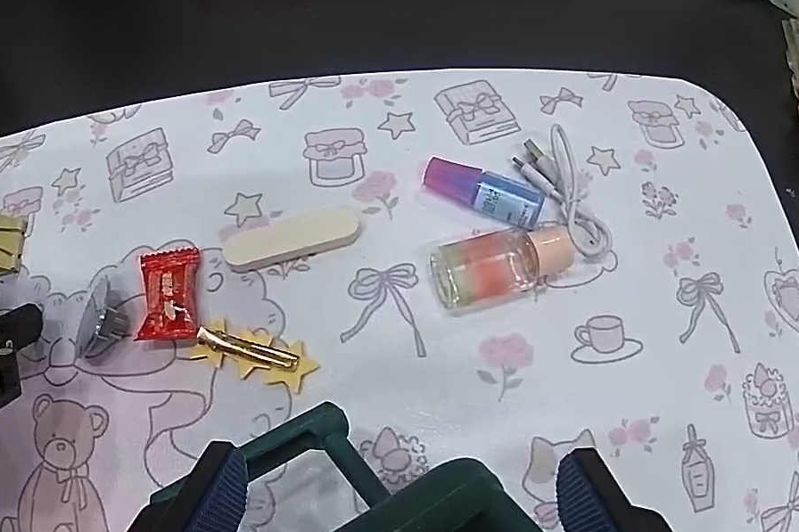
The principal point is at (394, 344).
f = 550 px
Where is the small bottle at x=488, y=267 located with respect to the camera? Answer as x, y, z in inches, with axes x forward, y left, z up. (9.0, -1.5, 0.7)
